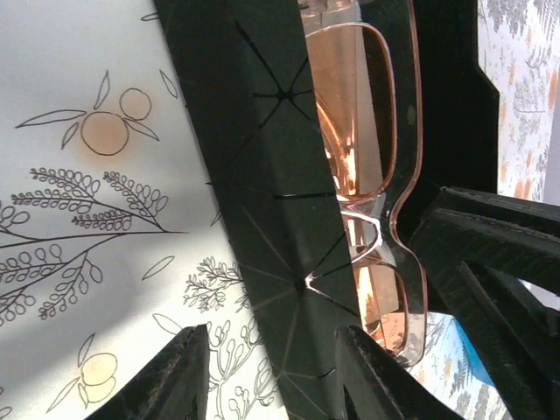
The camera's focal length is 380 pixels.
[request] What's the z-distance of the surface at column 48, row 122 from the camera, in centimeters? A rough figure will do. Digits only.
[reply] 8
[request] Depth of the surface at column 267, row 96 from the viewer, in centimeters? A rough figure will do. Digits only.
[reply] 9
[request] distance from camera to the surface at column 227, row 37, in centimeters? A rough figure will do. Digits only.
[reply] 9
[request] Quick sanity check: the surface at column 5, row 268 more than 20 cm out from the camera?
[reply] No
